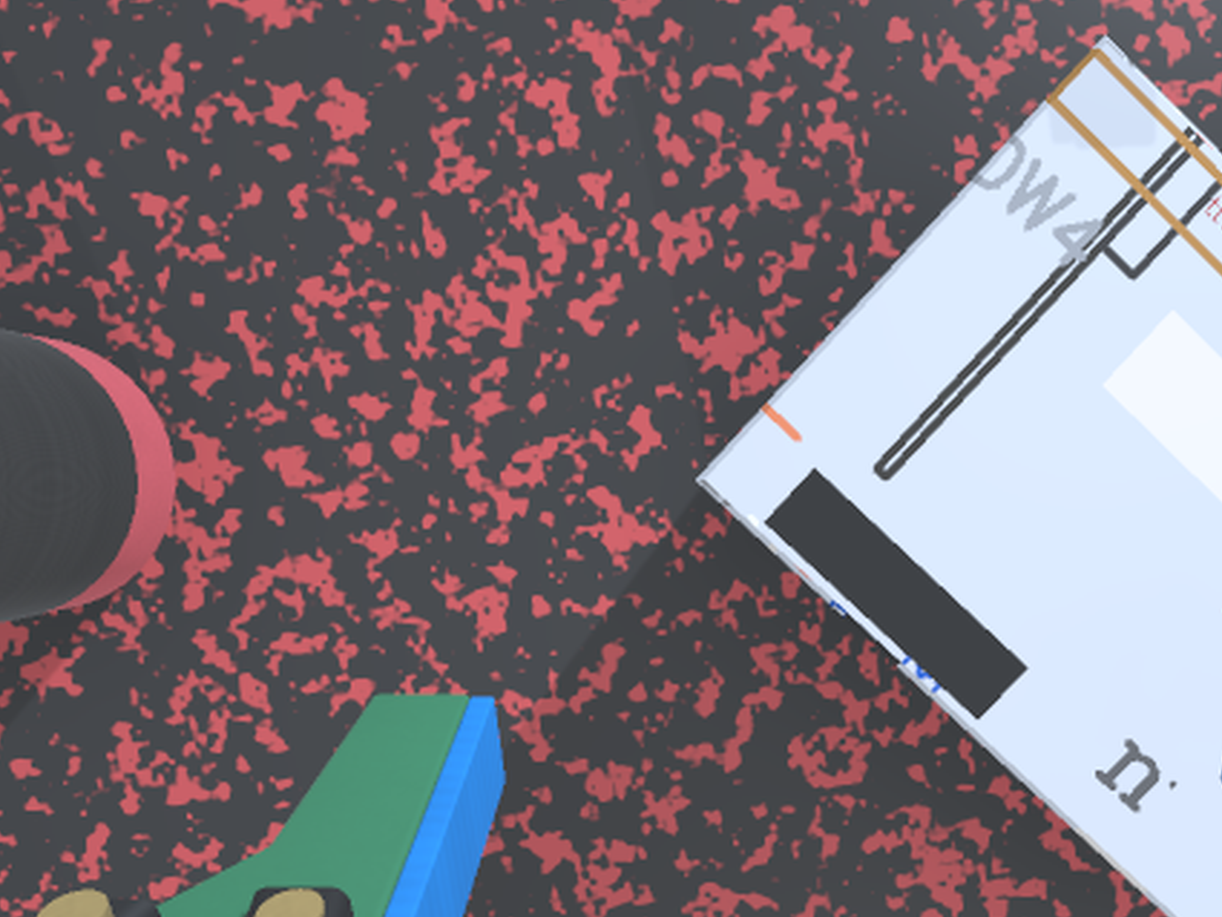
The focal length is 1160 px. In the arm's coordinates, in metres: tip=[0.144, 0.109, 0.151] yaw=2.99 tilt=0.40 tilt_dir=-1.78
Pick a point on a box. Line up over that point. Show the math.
Box: at (1200, 530)
Where the gripper would land: (795, 594)
Error right in the picture ≈ 0.048 m
Error up in the picture ≈ 0.018 m
Picture right, in the arm's axes = (cos(yaw), sin(yaw)) = (cos(2.99), sin(2.99)) = (-0.989, 0.151)
Picture up, in the arm's axes = (-sin(yaw), cos(yaw)) = (-0.151, -0.989)
Move = error right · picture right + error up · picture up = 0.048 · (-0.989, 0.151) + 0.018 · (-0.151, -0.989) = (-0.050, -0.011) m
Target = tip + move = (0.144, 0.109) + (-0.050, -0.011) = (0.094, 0.098) m
Distance to move = √((-0.050)² + (-0.011)²) = 0.051 m
Lined up before the move (within 0.02 m)? 0.051 ≥ 0.02, so no
